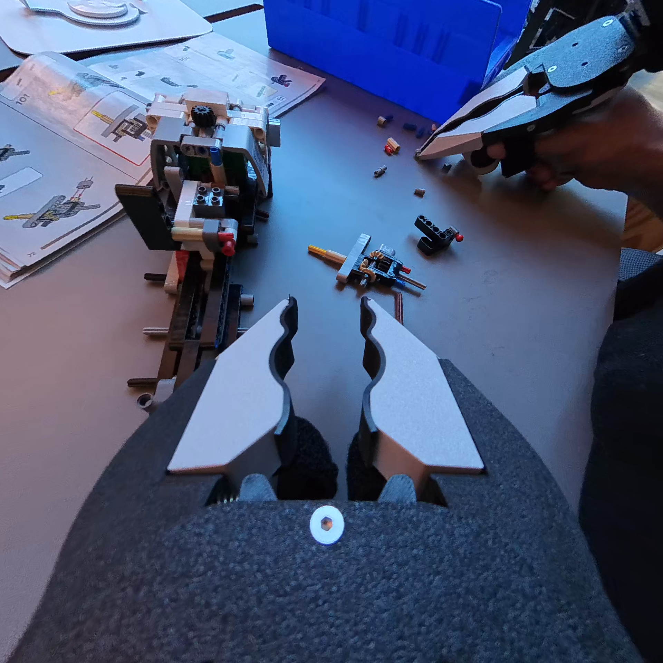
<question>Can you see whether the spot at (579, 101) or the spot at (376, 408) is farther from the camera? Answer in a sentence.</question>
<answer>Between the spot at (579, 101) and the spot at (376, 408), the one lying at greater depth is the spot at (579, 101).</answer>
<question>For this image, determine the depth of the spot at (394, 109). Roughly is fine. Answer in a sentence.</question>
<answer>Along the camera's viewing axis, the spot at (394, 109) is 34 cm out.</answer>
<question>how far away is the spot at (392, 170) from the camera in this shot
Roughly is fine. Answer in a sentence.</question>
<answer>From the viewpoint of this photo, the spot at (392, 170) is 29 cm away.</answer>
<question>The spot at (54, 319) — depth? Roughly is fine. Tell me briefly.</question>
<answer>The camera depth at the spot at (54, 319) is 17 cm.</answer>
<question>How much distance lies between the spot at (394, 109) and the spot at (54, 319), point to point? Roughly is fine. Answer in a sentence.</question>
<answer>The spot at (394, 109) and the spot at (54, 319) are 40 cm apart.</answer>
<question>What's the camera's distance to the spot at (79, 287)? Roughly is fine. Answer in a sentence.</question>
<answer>Judging by eye, the spot at (79, 287) is 18 cm from the camera.</answer>
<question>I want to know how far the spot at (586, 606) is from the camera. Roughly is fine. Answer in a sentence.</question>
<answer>The distance from the camera to the spot at (586, 606) is 4 cm.</answer>
